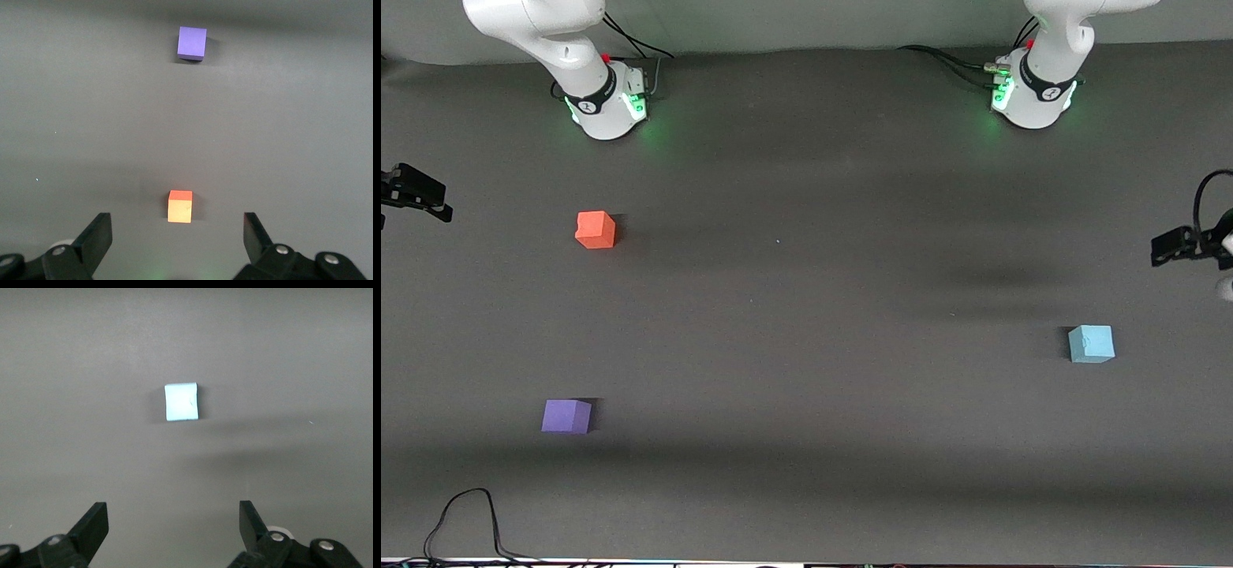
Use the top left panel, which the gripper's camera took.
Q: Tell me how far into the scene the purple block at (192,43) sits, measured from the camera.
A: 20 inches
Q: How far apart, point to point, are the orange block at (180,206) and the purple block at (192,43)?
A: 16 inches
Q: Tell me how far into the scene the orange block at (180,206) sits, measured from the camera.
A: 23 inches
